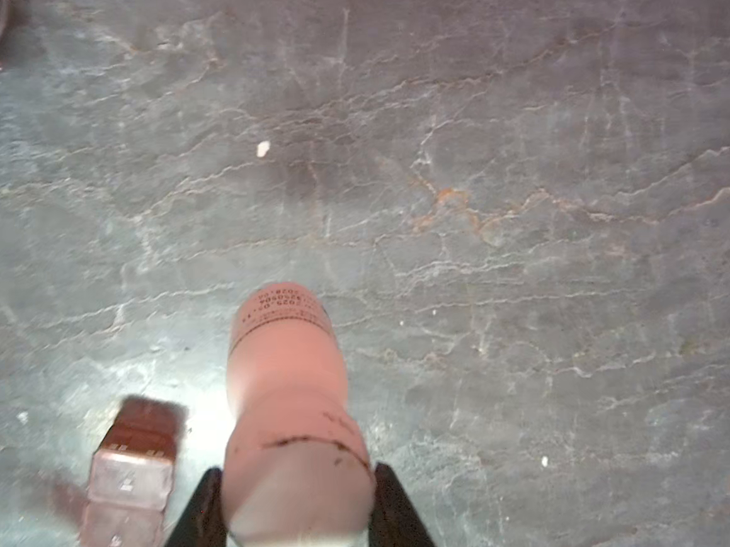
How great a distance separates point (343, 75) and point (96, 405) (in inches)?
7.95

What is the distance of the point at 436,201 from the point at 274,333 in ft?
0.445

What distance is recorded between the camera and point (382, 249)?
0.734ft

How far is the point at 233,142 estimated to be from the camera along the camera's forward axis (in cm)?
19.4

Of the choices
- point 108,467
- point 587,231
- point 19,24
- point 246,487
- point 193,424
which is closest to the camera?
point 246,487

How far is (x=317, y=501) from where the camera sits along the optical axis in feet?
0.268

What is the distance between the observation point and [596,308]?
260 millimetres

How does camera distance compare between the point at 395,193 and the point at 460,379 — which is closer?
the point at 395,193

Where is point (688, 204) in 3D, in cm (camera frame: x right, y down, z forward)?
(16.7, -3.5, 25.7)

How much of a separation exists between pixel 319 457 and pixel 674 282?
0.841 ft

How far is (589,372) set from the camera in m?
0.269

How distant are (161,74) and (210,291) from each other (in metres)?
0.100

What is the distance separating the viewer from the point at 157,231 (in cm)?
19.5

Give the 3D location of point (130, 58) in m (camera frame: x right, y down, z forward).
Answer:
(-0.107, -0.092, 0.174)

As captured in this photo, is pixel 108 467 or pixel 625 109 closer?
pixel 108 467

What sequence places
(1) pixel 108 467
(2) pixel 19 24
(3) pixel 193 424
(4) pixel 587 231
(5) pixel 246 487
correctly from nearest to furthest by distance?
1. (5) pixel 246 487
2. (2) pixel 19 24
3. (1) pixel 108 467
4. (3) pixel 193 424
5. (4) pixel 587 231

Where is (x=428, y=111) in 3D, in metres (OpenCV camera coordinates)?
(0.029, -0.074, 0.213)

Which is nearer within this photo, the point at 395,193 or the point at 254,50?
the point at 254,50

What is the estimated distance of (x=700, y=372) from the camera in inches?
11.25

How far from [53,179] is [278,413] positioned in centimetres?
17.2

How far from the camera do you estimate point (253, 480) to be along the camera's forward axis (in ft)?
0.260

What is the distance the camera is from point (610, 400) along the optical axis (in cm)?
27.7

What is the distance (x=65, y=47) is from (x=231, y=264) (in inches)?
4.69
